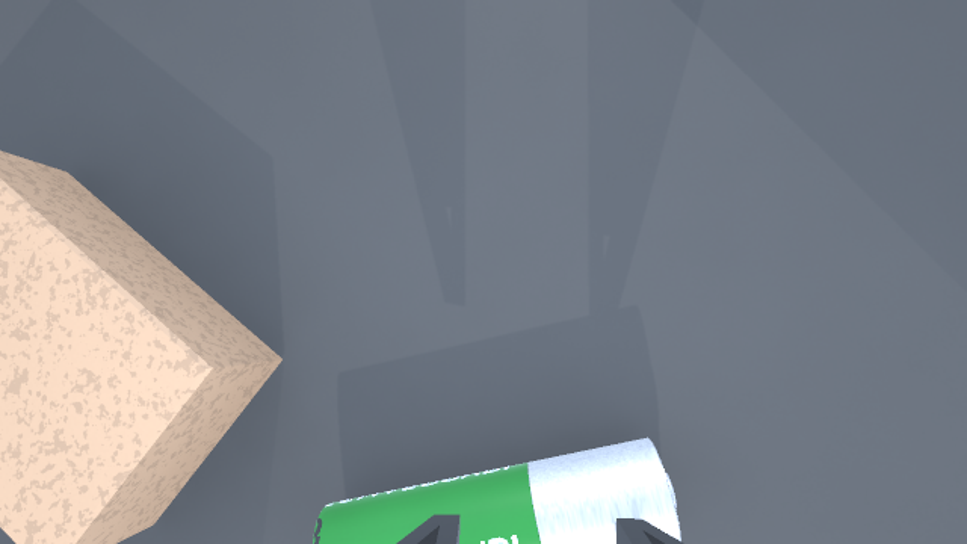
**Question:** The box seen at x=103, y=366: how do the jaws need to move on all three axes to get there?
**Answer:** 82 millimeters to the left / 29 millimeters up / 8 millimeters forward.

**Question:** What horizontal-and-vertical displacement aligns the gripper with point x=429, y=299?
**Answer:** 22 millimeters to the left / 40 millimeters up.

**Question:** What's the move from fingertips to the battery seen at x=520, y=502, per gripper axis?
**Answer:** 3 millimeters to the left / 3 millimeters up / 8 millimeters forward.

